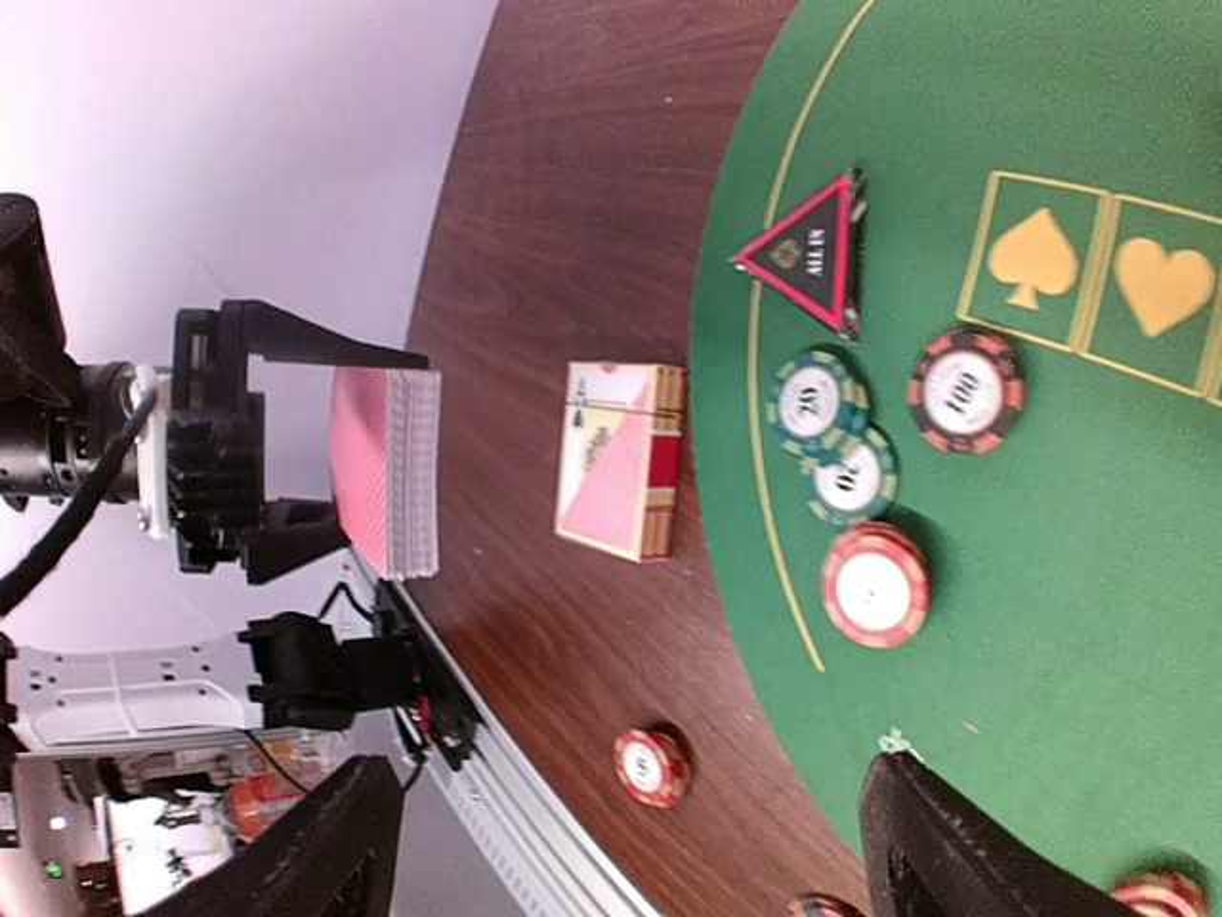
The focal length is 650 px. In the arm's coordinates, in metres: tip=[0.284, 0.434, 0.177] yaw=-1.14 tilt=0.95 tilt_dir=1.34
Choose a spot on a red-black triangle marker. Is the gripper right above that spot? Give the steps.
Red-black triangle marker: at (808, 256)
Where the gripper would land: (964, 641)
Gap right in the picture ≈ -0.047 m
Gap up in the picture ≈ 0.145 m
Picture right, in the arm's axes = (cos(yaw), sin(yaw)) = (cos(-1.14), sin(-1.14)) = (0.418, -0.909)
Picture up, in the arm's axes = (-sin(yaw), cos(yaw)) = (0.909, 0.418)
Move = gap right × picture right + gap up × picture up = -0.047 × (0.418, -0.909) + 0.145 × (0.909, 0.418) = (0.112, 0.103) m
New position = tip + move = (0.284, 0.434) + (0.112, 0.103) = (0.396, 0.537) m
Distance to move = √(0.112² + 0.103²) = 0.152 m
Lined up (within 0.02 m)? 0.152 ≥ 0.02, so no
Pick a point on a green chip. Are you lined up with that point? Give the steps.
Green chip: at (850, 488)
Where the gripper would land: (964, 641)
Gap right in the picture ≈ -0.042 m
Gap up in the picture ≈ 0.055 m
Picture right, in the arm's axes = (cos(yaw), sin(yaw)) = (cos(-1.14), sin(-1.14)) = (0.418, -0.909)
Picture up, in the arm's axes = (-sin(yaw), cos(yaw)) = (0.909, 0.418)
Move = gap right × picture right + gap up × picture up = -0.042 × (0.418, -0.909) + 0.055 × (0.909, 0.418) = (0.032, 0.061) m
New position = tip + move = (0.284, 0.434) + (0.032, 0.061) = (0.316, 0.495) m
Distance to move = √(0.032² + 0.061²) = 0.069 m
Lined up (within 0.02 m)? 0.069 ≥ 0.02, so no
